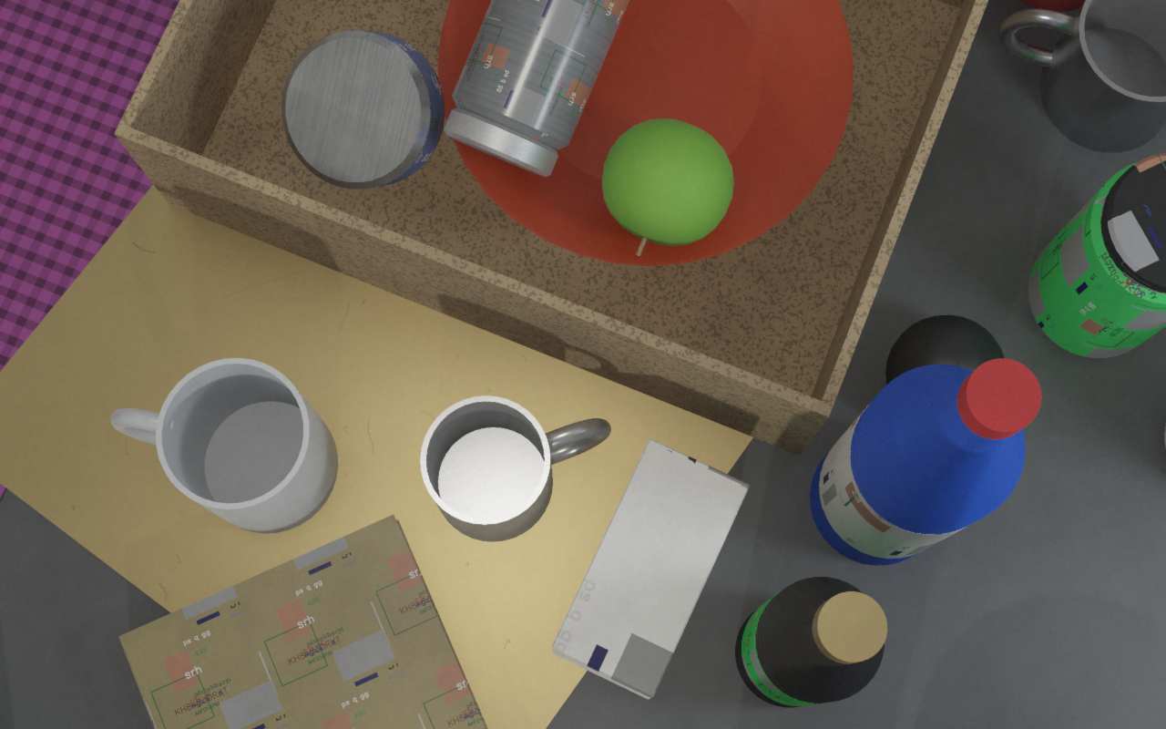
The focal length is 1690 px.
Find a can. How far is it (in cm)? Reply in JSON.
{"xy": [363, 109], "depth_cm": 90.9}
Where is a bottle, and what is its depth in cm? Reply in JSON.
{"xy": [812, 643], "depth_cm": 75.1}
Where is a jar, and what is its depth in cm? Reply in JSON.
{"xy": [531, 77], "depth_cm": 86.8}
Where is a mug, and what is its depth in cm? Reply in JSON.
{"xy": [1079, 84], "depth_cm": 95.9}
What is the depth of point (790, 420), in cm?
89.7
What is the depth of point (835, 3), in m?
0.952
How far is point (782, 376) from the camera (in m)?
0.980
